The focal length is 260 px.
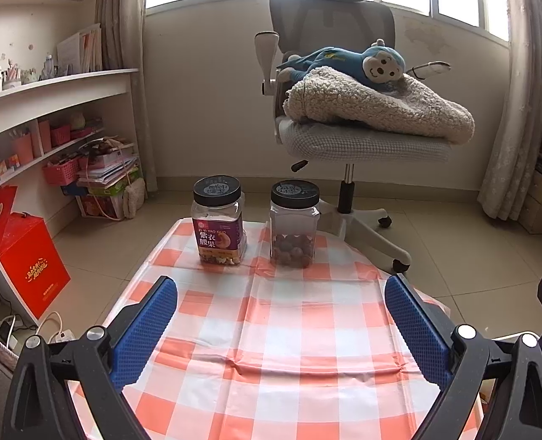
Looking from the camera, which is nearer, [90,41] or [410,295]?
[410,295]

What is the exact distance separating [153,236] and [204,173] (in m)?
0.508

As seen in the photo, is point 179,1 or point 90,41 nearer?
point 90,41

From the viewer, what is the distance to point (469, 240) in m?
1.009

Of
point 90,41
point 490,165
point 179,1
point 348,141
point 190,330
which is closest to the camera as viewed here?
point 190,330

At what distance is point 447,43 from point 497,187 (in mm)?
846

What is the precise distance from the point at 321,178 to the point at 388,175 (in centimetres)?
39.2

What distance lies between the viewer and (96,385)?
48 millimetres

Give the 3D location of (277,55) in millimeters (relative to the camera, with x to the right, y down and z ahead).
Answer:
(20, -586, 791)

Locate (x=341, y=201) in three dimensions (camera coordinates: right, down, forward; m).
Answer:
(0.255, -0.064, 0.915)

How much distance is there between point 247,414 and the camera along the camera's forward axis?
277 millimetres

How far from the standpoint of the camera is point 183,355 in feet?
1.163

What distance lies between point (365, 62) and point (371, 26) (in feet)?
1.596

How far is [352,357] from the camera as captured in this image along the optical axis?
1.145ft

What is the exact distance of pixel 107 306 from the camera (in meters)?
0.733

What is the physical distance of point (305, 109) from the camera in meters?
0.544

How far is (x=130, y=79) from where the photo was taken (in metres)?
1.070

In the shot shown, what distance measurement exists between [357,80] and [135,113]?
3.768 feet

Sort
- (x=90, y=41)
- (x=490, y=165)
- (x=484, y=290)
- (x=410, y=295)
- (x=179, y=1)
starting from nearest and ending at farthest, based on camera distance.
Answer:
(x=410, y=295) < (x=484, y=290) < (x=90, y=41) < (x=179, y=1) < (x=490, y=165)

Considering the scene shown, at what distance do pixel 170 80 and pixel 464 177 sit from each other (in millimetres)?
1821

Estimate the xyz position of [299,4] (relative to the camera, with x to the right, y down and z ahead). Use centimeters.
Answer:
(10.2, -83.8, 75.0)

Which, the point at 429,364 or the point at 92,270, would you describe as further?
the point at 92,270

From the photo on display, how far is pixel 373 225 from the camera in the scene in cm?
115.3
